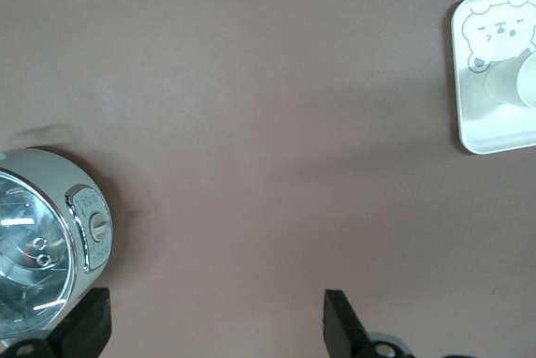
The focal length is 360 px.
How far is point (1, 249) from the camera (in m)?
0.51
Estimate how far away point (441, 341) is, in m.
0.60
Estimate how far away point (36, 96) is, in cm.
55.8
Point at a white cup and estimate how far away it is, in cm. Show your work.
Location: (510, 83)
Edges: (510, 59), (510, 103)
Size in the image = 103 - 59 = 44 px
Actual size: about 5.9 cm
Distance = focal length * actual size / size in the image = 360 * 5.9 / 44 = 48.3 cm
